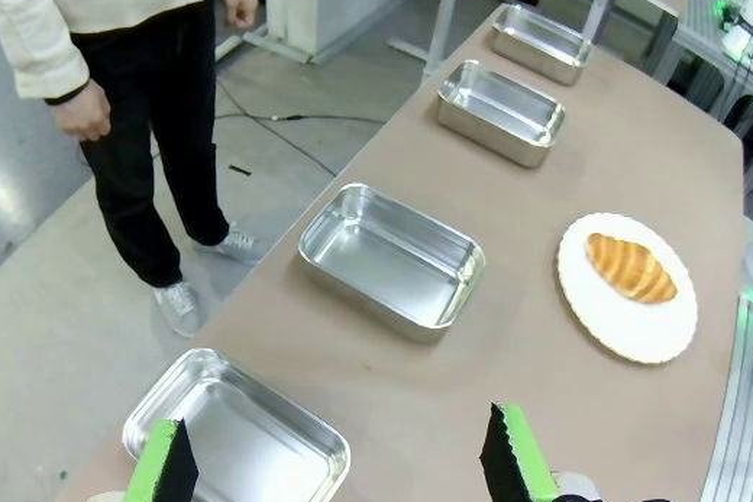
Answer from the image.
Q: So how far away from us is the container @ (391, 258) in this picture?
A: It's about 23.6 inches away.
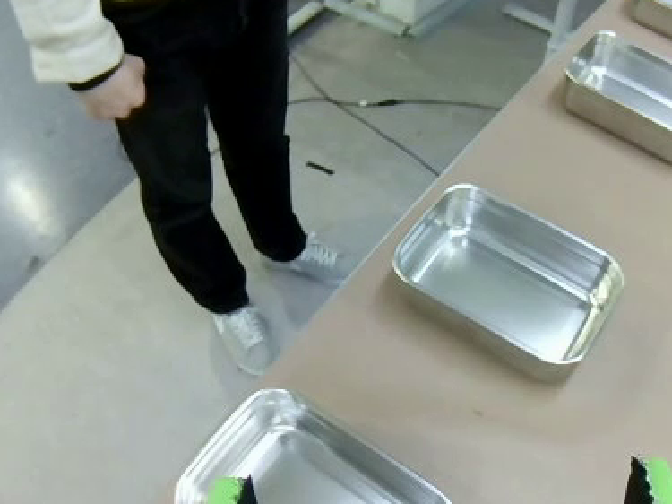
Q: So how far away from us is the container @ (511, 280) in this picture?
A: It's about 23.5 inches away.
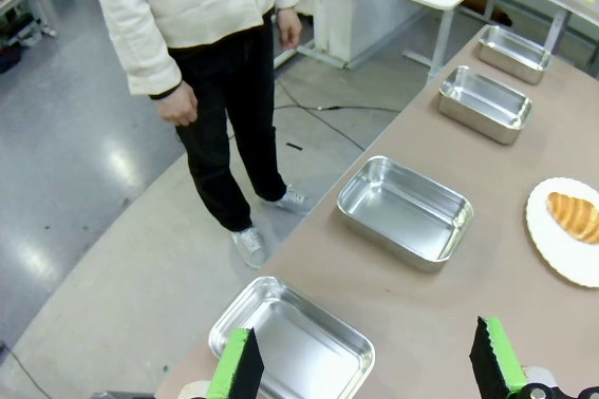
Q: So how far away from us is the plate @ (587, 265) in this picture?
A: It's about 21.6 inches away.
